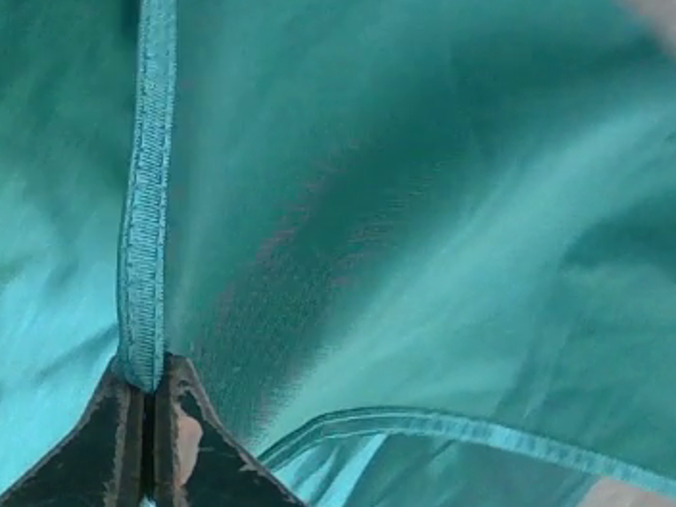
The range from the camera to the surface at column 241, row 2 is 227 mm.
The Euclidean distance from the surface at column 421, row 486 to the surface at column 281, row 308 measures 166 mm.
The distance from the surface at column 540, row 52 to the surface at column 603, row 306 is 124 mm.
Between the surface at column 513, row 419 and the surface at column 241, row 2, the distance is 232 mm.
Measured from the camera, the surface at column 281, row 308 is 282 mm away.
